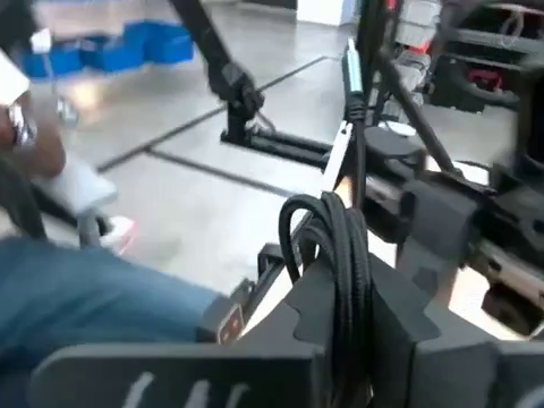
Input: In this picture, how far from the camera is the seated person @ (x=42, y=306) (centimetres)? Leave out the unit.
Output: 65.1
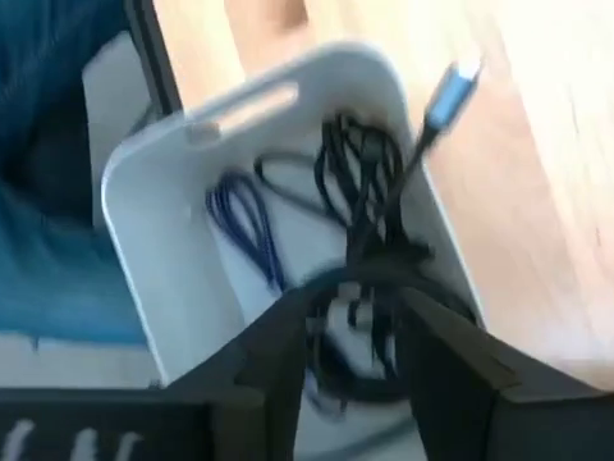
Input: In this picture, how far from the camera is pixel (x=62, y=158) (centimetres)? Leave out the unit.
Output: 64.2
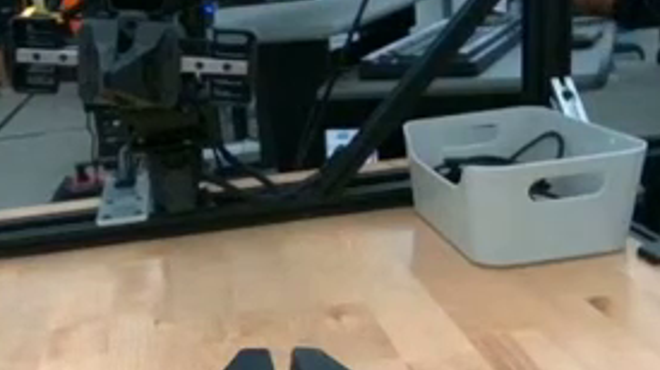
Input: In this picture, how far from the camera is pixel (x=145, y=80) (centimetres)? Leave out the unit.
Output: 55.8
